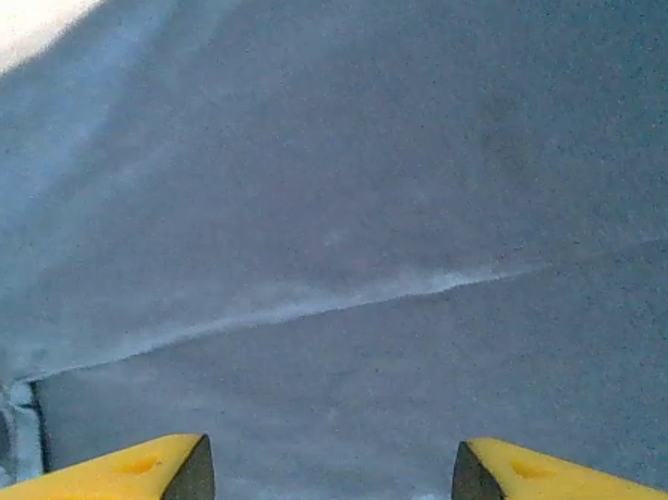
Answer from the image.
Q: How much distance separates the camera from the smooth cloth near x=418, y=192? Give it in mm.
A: I'd say 169 millimetres.
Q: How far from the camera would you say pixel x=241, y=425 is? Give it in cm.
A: Its depth is about 24.0 centimetres.
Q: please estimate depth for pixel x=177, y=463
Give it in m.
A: Maybe 0.078 metres.
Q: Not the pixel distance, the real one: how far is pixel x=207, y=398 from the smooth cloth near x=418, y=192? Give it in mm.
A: My estimate is 132 millimetres.
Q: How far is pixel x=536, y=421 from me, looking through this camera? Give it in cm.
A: 18.1 centimetres or so.
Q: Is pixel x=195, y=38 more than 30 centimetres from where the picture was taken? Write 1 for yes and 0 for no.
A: 0
